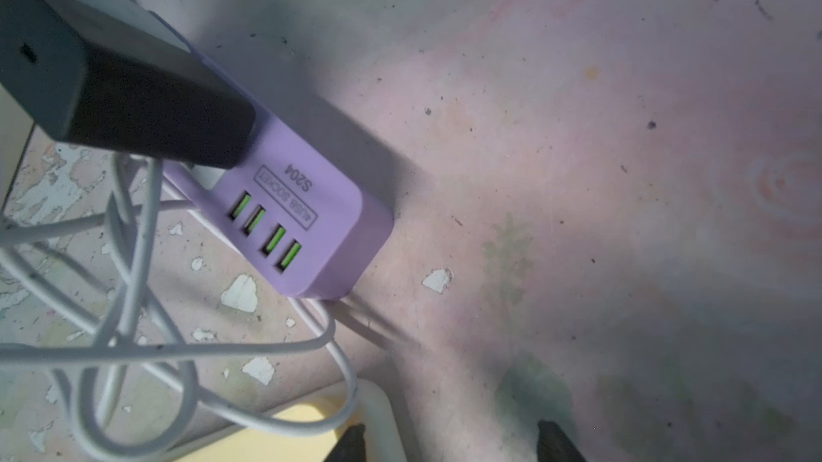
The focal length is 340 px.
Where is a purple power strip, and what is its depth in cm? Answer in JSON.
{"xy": [324, 216], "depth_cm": 12.8}
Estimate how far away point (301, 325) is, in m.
0.159
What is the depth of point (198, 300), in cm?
17.4
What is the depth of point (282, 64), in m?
0.182
